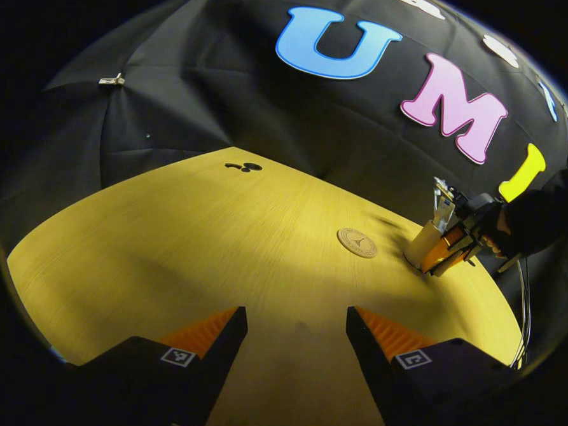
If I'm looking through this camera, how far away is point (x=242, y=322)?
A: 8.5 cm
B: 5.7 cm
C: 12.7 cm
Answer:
C: 12.7 cm
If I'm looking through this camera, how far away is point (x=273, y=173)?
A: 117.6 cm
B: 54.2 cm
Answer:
B: 54.2 cm
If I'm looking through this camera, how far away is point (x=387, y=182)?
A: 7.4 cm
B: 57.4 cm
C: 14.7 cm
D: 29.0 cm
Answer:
B: 57.4 cm
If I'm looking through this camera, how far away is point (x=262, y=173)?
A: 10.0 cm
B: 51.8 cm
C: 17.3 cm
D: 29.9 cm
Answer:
B: 51.8 cm
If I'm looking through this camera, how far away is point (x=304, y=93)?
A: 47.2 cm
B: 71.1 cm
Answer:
A: 47.2 cm
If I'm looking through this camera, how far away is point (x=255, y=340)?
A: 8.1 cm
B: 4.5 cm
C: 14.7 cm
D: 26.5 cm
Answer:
C: 14.7 cm
